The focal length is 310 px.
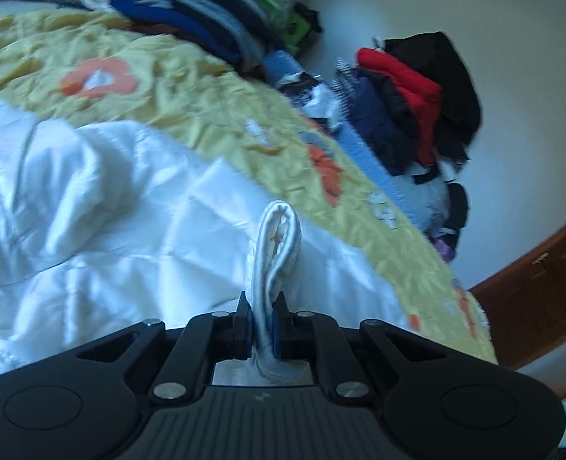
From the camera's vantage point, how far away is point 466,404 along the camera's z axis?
1.97 inches

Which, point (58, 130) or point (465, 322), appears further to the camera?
point (465, 322)

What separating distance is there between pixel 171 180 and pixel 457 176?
2170 millimetres

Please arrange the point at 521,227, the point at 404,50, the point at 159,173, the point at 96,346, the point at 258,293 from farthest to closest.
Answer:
the point at 521,227 > the point at 404,50 > the point at 159,173 > the point at 258,293 > the point at 96,346

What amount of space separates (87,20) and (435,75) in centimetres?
158.1

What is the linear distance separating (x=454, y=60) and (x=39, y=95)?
6.120 feet

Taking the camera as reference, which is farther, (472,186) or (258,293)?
(472,186)

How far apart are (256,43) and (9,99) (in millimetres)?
422

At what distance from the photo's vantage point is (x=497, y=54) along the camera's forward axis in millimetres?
1510

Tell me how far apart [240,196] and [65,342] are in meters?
0.19

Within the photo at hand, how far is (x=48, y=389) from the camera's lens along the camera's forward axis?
0.154ft

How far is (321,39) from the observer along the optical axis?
219.1 cm

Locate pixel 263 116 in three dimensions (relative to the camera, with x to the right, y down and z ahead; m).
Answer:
(-0.030, -0.185, 0.485)

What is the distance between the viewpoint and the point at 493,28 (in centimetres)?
146.2

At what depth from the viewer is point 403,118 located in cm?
136.2

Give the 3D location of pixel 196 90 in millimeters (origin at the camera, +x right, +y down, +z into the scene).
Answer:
(-115, -189, 380)

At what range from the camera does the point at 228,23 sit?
432mm

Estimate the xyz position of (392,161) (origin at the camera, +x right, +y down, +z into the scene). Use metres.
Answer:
(0.569, -0.347, 1.510)

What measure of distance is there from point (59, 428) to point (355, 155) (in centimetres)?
83.2

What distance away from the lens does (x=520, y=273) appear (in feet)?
5.85

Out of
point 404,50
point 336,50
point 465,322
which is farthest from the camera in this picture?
point 336,50

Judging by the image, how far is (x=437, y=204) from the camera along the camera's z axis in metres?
1.64
